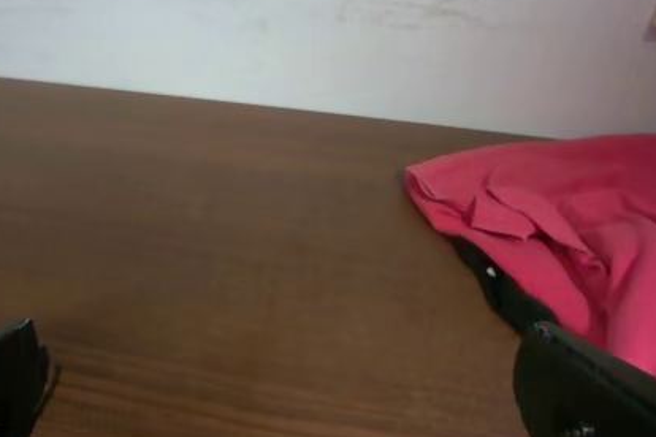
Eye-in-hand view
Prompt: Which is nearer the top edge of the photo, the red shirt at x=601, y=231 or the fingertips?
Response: The red shirt at x=601, y=231

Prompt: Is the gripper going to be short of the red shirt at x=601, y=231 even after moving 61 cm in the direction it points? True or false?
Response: False

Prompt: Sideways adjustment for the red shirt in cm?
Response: Right 23.7 cm

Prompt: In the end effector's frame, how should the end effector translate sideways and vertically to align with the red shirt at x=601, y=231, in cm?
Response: Right 23.7 cm, down 13.5 cm

